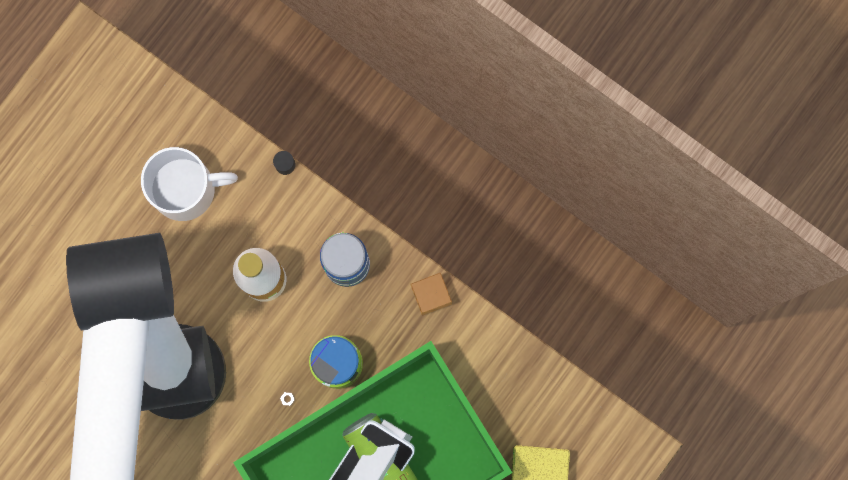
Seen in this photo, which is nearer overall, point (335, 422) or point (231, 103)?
point (335, 422)

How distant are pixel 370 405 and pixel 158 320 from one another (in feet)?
1.520

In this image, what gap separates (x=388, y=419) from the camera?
2.922 m

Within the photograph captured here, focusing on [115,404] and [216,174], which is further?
[216,174]

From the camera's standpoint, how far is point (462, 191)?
371.8 cm

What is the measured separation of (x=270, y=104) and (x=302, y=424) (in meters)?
1.047

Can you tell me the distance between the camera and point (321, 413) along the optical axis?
2807 millimetres

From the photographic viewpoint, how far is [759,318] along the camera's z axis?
3.694 m

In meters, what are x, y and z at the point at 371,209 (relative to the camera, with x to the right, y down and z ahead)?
(-0.090, -0.052, 3.716)

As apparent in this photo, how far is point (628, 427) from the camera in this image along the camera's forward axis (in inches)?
115.07

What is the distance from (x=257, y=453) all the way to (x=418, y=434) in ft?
0.784

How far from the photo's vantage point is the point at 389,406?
9.594 ft

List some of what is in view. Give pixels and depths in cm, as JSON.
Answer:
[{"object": "cylinder", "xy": [284, 162], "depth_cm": 292.2}, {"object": "mug", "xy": [180, 183], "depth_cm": 295.5}]

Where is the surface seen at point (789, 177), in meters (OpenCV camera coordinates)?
(0.626, -0.107, 3.718)

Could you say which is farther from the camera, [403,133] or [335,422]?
[403,133]

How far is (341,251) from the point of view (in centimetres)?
280.7

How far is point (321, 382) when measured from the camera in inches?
112.13

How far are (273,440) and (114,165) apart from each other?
0.455 metres
